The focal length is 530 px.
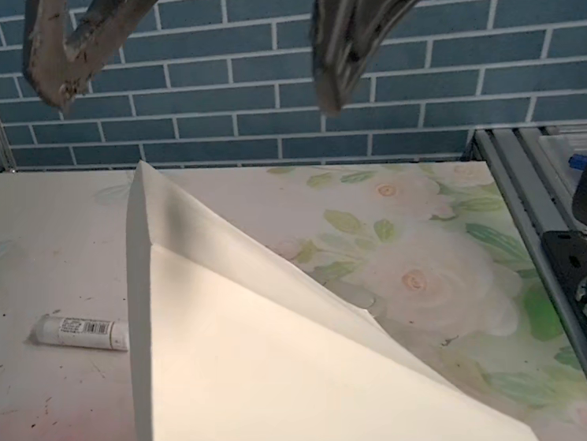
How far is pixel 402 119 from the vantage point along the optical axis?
2.606 feet

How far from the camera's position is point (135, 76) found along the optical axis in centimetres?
74.6

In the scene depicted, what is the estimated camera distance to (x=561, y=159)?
2.432 feet

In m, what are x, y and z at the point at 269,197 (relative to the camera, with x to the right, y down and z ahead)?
(-0.038, -0.026, 0.697)

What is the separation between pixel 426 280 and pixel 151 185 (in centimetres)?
46.5

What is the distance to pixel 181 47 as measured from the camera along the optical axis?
2.373 ft

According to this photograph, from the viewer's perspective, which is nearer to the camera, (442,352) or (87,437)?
(87,437)

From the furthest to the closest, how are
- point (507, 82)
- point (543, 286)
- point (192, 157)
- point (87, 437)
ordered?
1. point (192, 157)
2. point (507, 82)
3. point (543, 286)
4. point (87, 437)

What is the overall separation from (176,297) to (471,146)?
2.414 ft

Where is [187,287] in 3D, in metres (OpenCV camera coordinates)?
(-0.028, 0.016, 0.135)

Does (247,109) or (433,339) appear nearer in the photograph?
(433,339)

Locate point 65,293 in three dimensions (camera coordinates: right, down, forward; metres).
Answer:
(-0.261, 0.080, 0.562)

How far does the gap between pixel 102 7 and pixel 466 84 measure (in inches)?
26.82

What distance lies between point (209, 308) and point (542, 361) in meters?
0.45

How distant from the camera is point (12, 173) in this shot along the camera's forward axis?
761 mm

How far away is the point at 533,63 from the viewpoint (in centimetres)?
75.1

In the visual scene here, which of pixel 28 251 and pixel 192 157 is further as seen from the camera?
pixel 192 157

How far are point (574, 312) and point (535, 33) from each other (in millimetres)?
335

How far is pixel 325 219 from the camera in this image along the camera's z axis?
0.66 metres

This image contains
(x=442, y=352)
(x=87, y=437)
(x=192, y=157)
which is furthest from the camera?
(x=192, y=157)

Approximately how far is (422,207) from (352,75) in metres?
0.57

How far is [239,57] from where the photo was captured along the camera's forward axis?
0.73 metres

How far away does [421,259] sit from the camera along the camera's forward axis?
60.9cm
